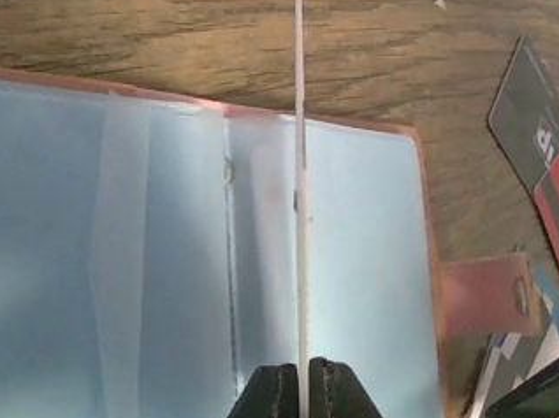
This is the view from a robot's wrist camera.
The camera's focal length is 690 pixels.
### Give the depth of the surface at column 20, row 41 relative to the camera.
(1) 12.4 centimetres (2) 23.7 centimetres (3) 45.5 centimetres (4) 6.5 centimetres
(1) 12.4 centimetres

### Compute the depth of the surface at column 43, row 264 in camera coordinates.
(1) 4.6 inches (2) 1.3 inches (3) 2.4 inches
(1) 4.6 inches

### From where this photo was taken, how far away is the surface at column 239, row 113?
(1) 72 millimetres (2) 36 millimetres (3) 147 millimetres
(3) 147 millimetres

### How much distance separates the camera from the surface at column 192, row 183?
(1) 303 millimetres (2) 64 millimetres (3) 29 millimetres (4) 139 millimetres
(4) 139 millimetres

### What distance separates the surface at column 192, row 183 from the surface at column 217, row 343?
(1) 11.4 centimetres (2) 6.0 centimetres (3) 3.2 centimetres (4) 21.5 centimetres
(3) 3.2 centimetres

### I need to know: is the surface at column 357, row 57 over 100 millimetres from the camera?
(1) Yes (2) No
(1) Yes

